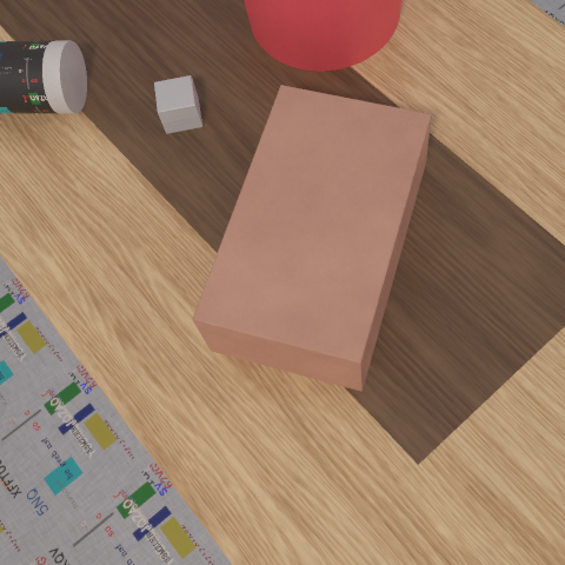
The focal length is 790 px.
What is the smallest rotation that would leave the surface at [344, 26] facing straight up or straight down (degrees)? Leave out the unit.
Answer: 89
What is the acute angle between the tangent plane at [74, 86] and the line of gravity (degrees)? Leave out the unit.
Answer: 0
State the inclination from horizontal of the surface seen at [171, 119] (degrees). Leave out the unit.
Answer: 90
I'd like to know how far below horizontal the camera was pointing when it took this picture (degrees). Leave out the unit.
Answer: 65
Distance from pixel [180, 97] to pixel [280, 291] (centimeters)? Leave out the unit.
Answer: 22.1
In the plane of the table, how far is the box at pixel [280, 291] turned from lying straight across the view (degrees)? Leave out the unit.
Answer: 73
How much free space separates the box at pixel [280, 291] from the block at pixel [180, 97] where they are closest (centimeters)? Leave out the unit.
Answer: 7.7
